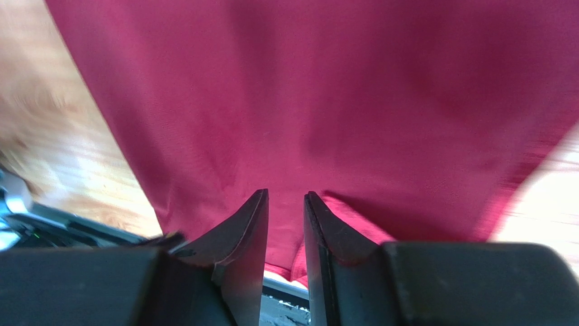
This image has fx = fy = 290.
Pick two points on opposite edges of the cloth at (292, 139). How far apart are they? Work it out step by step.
Real size ≈ 26.2 cm
Edges: (116, 139), (559, 139)
Size in the image = 559 − 116 = 443 px
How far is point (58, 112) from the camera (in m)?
0.23
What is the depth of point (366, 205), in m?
0.17
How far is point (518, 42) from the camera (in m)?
0.10
